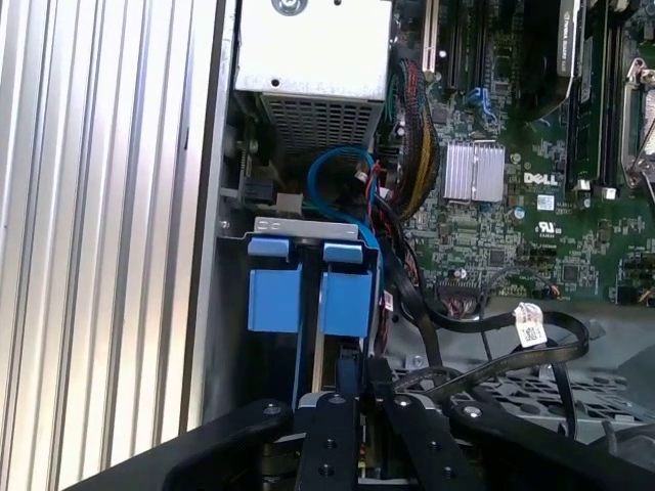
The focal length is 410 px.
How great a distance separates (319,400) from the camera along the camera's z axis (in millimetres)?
116

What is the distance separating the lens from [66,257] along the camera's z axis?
32.9 centimetres

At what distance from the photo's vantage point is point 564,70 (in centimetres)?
24.3

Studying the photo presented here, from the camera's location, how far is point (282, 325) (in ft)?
0.560

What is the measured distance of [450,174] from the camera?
0.302 m

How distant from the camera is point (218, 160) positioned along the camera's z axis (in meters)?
0.161

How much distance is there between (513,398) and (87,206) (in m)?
0.350

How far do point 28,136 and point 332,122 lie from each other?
11.41 inches

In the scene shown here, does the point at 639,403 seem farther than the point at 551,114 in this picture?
No

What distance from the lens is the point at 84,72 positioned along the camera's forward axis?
0.335m

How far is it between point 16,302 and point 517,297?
40.1cm

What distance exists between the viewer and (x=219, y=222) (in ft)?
0.565

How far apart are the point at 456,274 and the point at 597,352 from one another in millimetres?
133

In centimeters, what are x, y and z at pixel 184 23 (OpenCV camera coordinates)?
(-12.2, -19.3, 33.9)

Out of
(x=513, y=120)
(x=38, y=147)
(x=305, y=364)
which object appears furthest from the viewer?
(x=38, y=147)

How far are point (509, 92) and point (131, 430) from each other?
1.320 feet

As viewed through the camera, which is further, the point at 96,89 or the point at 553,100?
the point at 96,89

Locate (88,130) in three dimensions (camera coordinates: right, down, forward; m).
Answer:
(-0.199, -0.100, 0.333)

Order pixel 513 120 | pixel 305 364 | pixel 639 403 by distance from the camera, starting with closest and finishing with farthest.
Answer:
pixel 305 364, pixel 639 403, pixel 513 120

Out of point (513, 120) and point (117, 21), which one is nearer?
point (513, 120)

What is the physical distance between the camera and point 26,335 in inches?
12.87

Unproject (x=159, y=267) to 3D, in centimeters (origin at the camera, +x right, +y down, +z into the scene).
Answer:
(-13.8, 1.4, 33.0)

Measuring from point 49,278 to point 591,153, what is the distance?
16.85 inches
